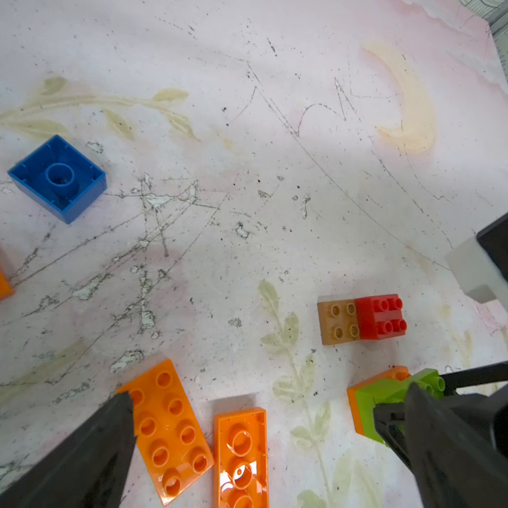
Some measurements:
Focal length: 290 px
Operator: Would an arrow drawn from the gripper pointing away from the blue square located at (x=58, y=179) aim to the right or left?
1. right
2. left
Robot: 1
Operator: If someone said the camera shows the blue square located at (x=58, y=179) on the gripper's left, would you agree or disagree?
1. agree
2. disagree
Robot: 1
